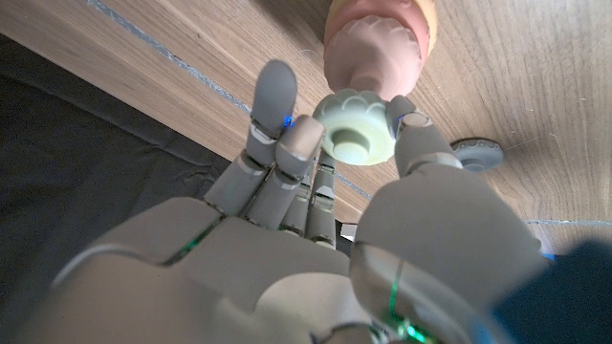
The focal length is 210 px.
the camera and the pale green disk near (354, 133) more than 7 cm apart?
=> Yep
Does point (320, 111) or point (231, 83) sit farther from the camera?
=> Point (231, 83)
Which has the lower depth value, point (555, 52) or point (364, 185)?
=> Point (555, 52)
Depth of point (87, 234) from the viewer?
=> 39.4 cm
